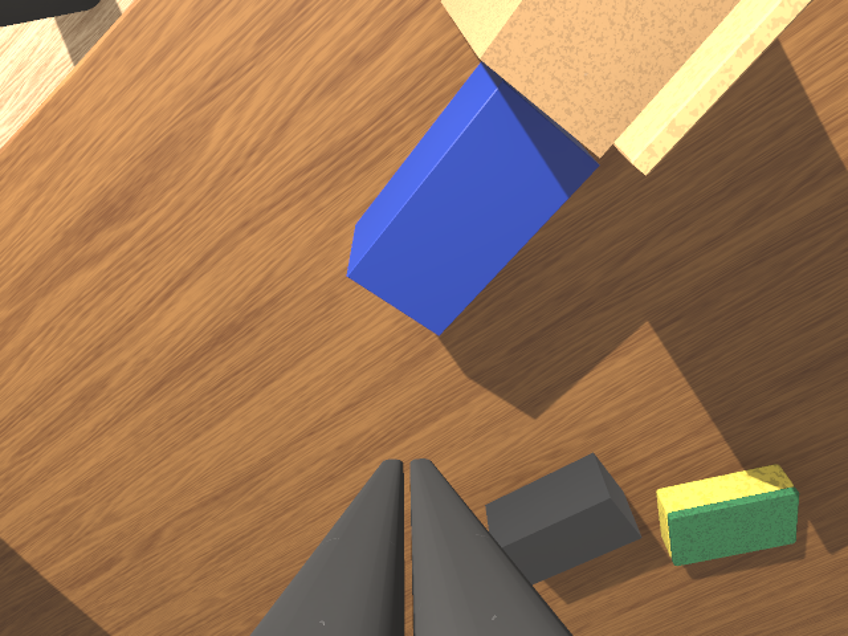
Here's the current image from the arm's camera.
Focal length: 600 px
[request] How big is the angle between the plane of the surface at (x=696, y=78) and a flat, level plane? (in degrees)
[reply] 80 deg
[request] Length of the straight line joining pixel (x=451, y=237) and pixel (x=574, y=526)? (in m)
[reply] 0.248 m
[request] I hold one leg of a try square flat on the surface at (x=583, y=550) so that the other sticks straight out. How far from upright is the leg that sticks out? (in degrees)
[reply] 0 deg
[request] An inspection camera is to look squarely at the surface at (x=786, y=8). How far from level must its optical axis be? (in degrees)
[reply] 79 deg
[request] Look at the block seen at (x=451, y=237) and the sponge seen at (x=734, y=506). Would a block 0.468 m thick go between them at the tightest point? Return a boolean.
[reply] False
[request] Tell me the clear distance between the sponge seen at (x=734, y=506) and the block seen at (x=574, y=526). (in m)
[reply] 0.025 m
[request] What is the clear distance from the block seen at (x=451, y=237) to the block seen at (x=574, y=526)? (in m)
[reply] 0.187 m
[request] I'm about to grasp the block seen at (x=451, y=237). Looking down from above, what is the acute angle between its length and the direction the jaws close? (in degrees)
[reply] 52 deg
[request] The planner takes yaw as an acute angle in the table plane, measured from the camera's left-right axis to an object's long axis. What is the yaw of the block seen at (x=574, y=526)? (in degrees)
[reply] 35 deg
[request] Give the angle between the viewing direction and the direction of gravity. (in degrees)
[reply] 32 deg
